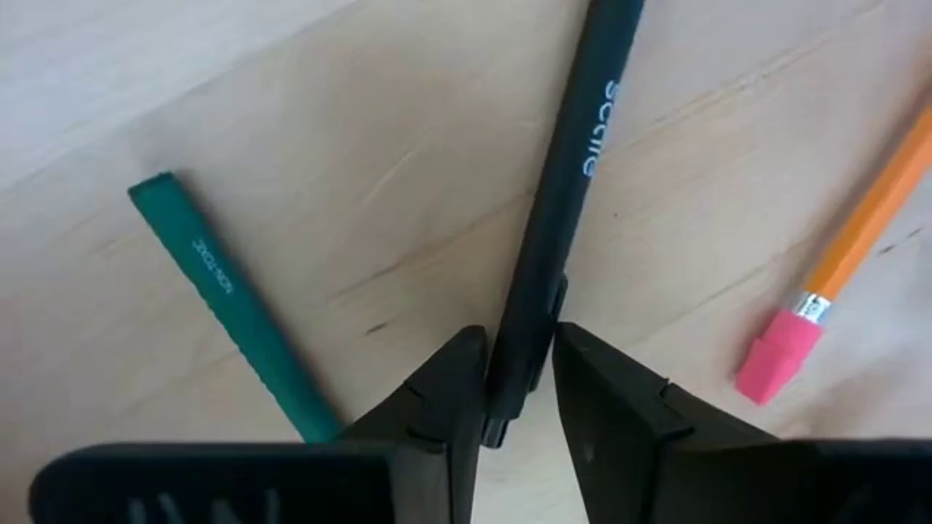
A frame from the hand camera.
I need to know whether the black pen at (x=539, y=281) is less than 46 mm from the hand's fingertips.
Yes.
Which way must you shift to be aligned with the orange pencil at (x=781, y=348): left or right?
Right.
